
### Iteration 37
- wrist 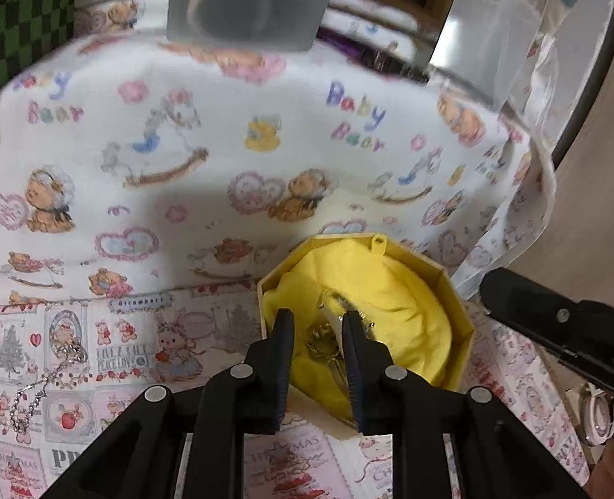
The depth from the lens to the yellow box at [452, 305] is 6.4 in.
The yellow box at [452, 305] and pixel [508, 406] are 5.2 in apart.
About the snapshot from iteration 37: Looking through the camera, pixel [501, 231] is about 10.8 in away.

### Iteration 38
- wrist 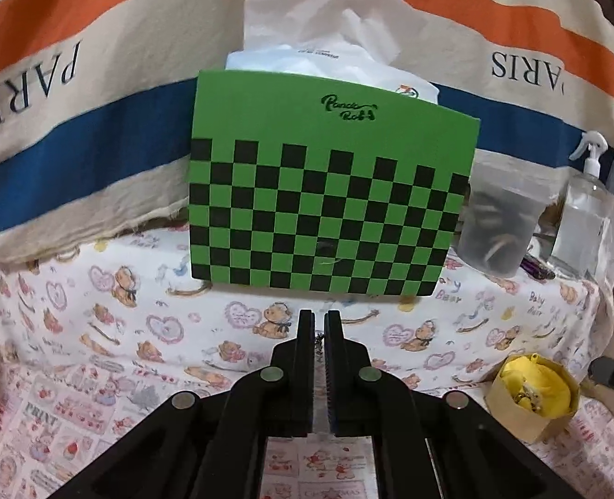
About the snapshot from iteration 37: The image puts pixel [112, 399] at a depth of 4.5 in.
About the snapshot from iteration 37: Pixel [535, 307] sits 3.3 in from the camera.
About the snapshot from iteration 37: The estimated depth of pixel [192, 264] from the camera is 6.3 in.
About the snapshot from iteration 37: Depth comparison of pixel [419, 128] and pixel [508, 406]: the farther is pixel [508, 406].
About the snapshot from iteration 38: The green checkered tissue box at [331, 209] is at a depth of 6.5 in.
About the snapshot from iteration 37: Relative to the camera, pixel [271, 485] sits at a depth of 4.3 in.
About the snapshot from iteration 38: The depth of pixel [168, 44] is 5.8 in.
